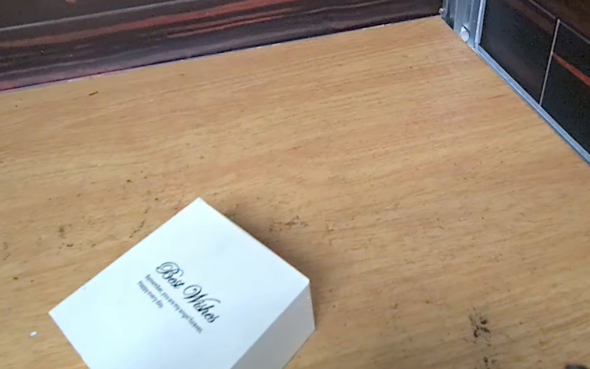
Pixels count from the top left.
Input: What is the distance between the camera and the spot at pixel column 100, row 216?
Output: 0.298 meters
Input: The spot at pixel column 397, row 161 is how far from the spot at pixel column 554, row 266?
Output: 0.110 meters
Input: Estimate the camera's range to the spot at pixel column 551, row 56.
Output: 0.380 meters
Input: What is the direct line distance between the spot at pixel column 100, row 216 and the spot at pixel column 46, row 202?
Output: 0.042 meters
Input: Quick one: depth of the spot at pixel column 46, row 202?
Output: 0.310 meters
